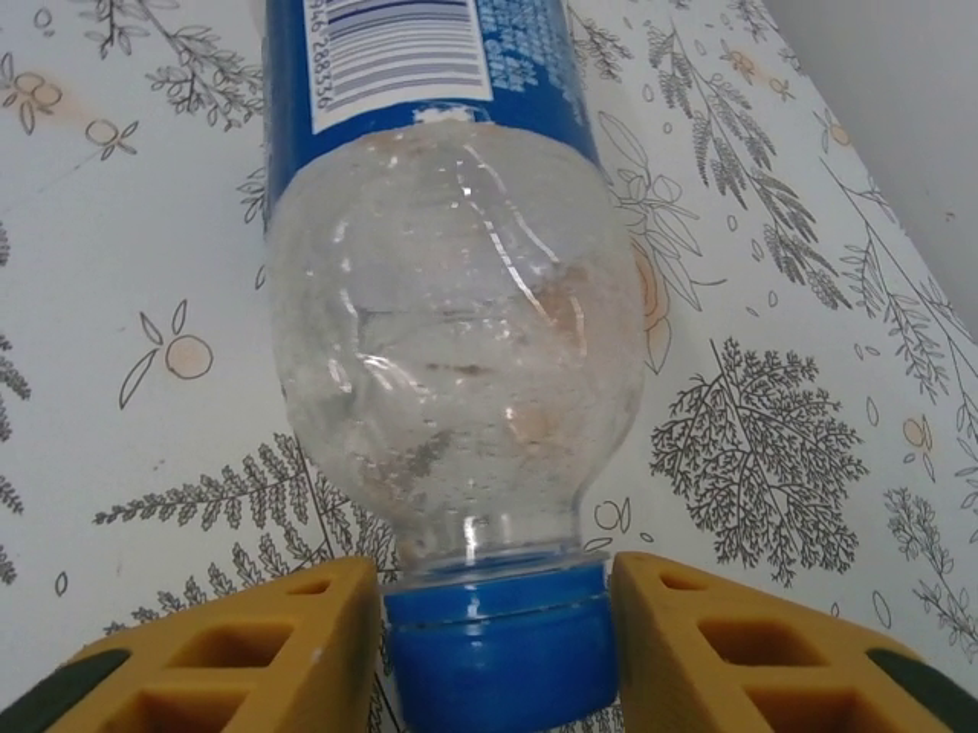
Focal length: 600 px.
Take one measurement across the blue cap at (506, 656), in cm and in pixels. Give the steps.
Actual span ≈ 2.8 cm
Endpoints: (394, 672), (614, 641)
Apparent span = sqrt((614 - 394)^2 + (672 - 641)^2) = 222 px
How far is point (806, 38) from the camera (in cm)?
26.0
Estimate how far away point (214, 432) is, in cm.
10.6
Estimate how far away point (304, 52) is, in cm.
8.3
